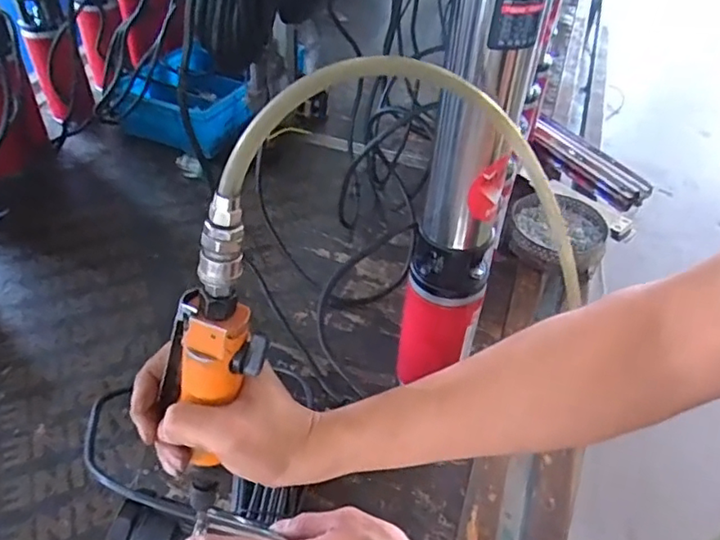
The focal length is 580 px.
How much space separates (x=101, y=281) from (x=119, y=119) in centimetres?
37.2

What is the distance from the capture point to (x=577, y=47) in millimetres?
1553

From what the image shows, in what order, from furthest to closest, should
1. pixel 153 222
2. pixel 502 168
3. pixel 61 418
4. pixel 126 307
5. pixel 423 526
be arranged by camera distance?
1. pixel 153 222
2. pixel 126 307
3. pixel 61 418
4. pixel 423 526
5. pixel 502 168

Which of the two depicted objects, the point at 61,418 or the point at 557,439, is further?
the point at 61,418

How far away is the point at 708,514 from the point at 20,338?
166.1 centimetres

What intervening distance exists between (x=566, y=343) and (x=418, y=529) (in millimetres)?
285

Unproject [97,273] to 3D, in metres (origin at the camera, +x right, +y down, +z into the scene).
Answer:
(-0.358, 0.005, 0.791)

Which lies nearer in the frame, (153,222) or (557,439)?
(557,439)

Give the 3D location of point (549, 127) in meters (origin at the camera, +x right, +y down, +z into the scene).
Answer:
(0.362, -0.273, 1.108)

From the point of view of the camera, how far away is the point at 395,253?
2.806ft

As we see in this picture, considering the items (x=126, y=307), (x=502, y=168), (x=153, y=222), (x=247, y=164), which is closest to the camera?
(x=247, y=164)

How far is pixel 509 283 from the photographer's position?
2.683 ft

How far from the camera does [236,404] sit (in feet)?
1.141

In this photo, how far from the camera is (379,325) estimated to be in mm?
744

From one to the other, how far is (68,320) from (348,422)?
49.8cm

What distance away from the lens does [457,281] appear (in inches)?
21.47

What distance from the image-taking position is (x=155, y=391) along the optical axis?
1.198 feet

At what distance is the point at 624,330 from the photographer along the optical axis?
1.184 feet

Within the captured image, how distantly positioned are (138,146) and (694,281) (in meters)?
0.914

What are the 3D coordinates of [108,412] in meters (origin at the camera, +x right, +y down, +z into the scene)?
(-0.266, 0.151, 0.613)

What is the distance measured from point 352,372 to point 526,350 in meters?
0.347

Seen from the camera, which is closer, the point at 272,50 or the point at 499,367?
the point at 499,367

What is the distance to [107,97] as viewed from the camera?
3.291ft
